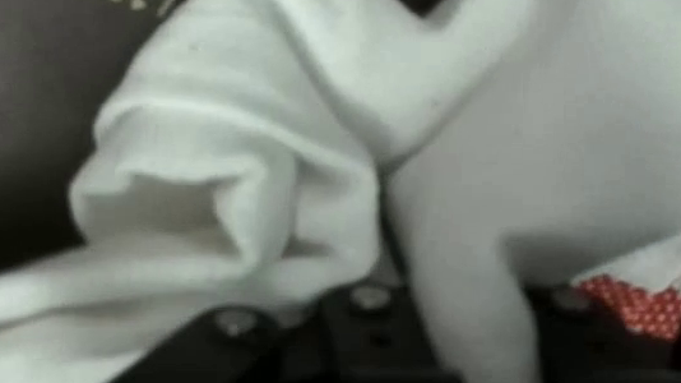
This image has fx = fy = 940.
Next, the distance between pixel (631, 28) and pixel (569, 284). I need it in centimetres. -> 4.1cm
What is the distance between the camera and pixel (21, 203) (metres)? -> 0.165m
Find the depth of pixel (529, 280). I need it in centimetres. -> 14.7cm
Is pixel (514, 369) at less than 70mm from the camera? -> No
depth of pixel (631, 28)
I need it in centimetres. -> 15.0cm
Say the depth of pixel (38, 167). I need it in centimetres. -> 16.4cm
